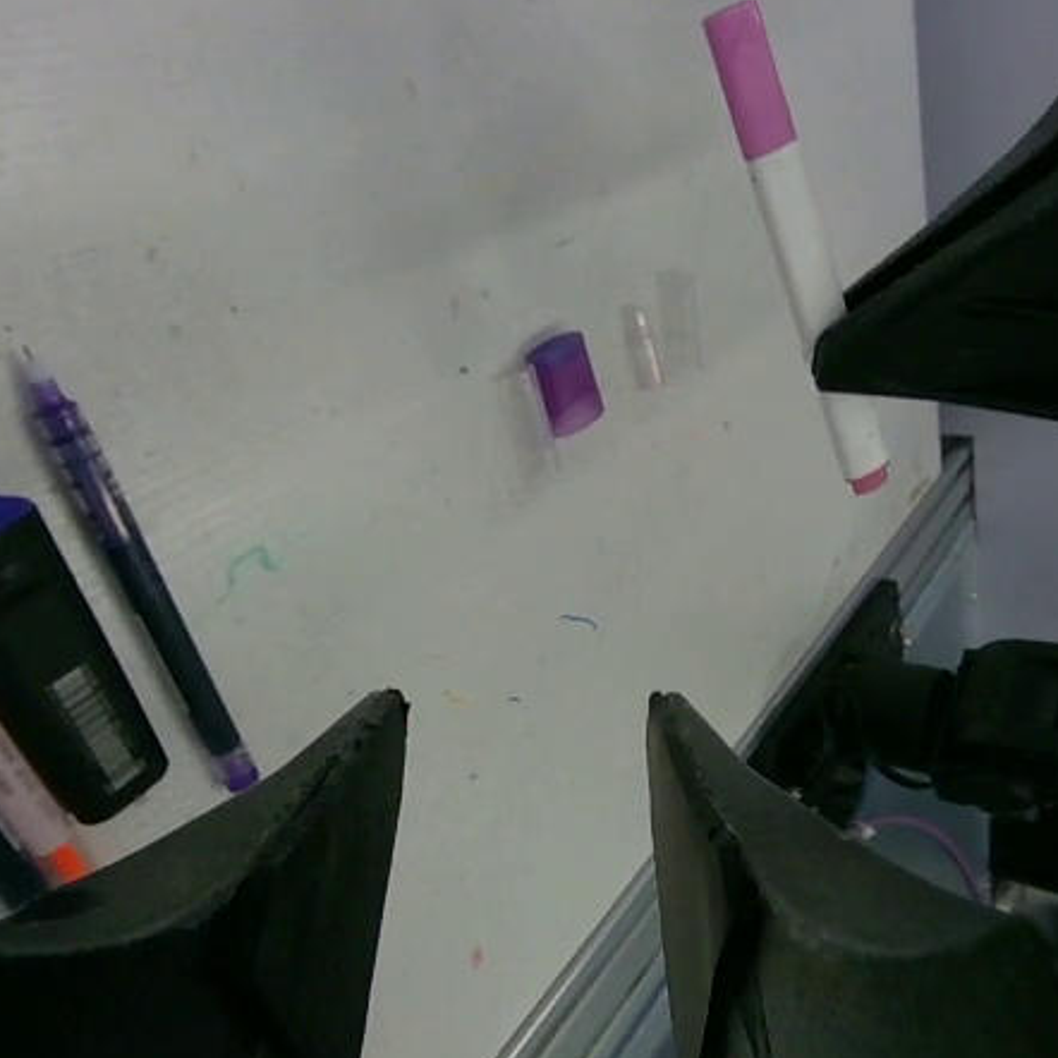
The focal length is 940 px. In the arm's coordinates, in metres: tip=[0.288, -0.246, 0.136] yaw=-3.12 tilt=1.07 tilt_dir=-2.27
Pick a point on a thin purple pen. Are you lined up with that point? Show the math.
Thin purple pen: at (132, 573)
Spot straight below the gripper: (164, 603)
Offset right in the picture ≈ -0.007 m
Offset up in the picture ≈ 0.008 m
Picture right, in the arm's axes = (cos(yaw), sin(yaw)) = (cos(-3.12), sin(-3.12)) = (-1.000, -0.022)
Picture up, in the arm's axes = (-sin(yaw), cos(yaw)) = (0.022, -1.000)
Move = offset right × picture right + offset up × picture up = -0.007 × (-1.000, -0.022) + 0.008 × (0.022, -1.000) = (0.007, -0.008) m
Goal = tip + move = (0.288, -0.246) + (0.007, -0.008) = (0.295, -0.254) m
Length of the move = √(0.007² + (-0.008)²) = 0.011 m
Lined up (within 0.02 m)? 0.011 < 0.02, so yes
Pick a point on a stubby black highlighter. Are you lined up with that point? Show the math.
Stubby black highlighter: at (13, 621)
Spot straight below the gripper: (164, 603)
Offset right in the picture ≈ -0.036 m
Offset up in the picture ≈ 0.003 m
Picture right, in the arm's axes = (cos(yaw), sin(yaw)) = (cos(-3.12), sin(-3.12)) = (-1.000, -0.022)
Picture up, in the arm's axes = (-sin(yaw), cos(yaw)) = (0.022, -1.000)
Move = offset right × picture right + offset up × picture up = -0.036 × (-1.000, -0.022) + 0.003 × (0.022, -1.000) = (0.036, -0.002) m
Goal = tip + move = (0.288, -0.246) + (0.036, -0.002) = (0.324, -0.248) m
Length of the move = √(0.036² + (-0.002)²) = 0.036 m
Lined up (within 0.02 m)? 0.036 ≥ 0.02, so no
